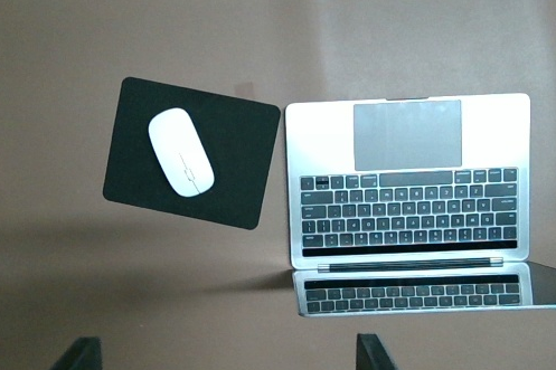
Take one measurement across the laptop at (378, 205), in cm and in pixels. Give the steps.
Physical size ≈ 30.2 cm
Edges: (288, 210), (528, 199)
Size in pixels = sqrt((528 - 288)^2 + (210 - 199)^2) = 240 px
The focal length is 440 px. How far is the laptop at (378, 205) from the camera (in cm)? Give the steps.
Depth = focal length * physical size / size in pixels = 440 * 30.2 / 240 = 55.4 cm
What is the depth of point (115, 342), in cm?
57.4
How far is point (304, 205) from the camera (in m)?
0.55
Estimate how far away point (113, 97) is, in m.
0.55
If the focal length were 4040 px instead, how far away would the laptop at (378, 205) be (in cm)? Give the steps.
Depth = focal length * physical size / size in pixels = 4040 * 30.2 / 240 = 508.4 cm
